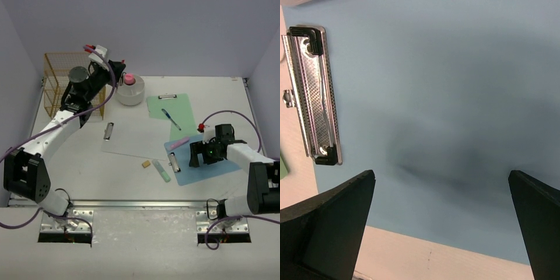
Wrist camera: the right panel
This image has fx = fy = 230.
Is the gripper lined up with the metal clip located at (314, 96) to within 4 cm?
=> No
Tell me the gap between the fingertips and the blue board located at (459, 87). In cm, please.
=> roughly 5.8 cm
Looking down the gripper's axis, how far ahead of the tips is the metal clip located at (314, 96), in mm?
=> 50 mm more.
